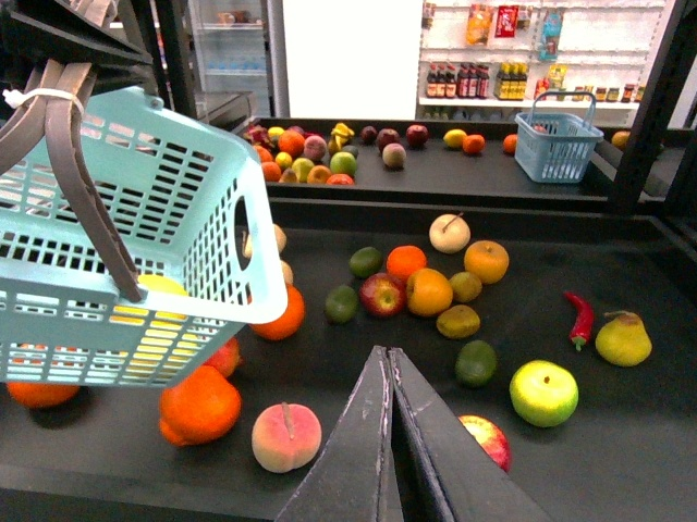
(1) Depth to the spot at (317, 189), please. Give it in centimetres. A rough figure will do.
Solution: 123
(2) Depth to the spot at (618, 222), please. Give it in centimetres. A rough figure will do.
Solution: 108
(3) Depth to the spot at (354, 458), please. Give it in centimetres. A rough figure will do.
Solution: 7
(4) Depth to the spot at (482, 429), please. Give it in centimetres. A rough figure will do.
Solution: 51
(5) Depth to the spot at (156, 421), please. Give it in centimetres. A rough figure will do.
Solution: 59
(6) Depth to the spot at (70, 95), please. Give it in centimetres. A rough figure will do.
Solution: 26
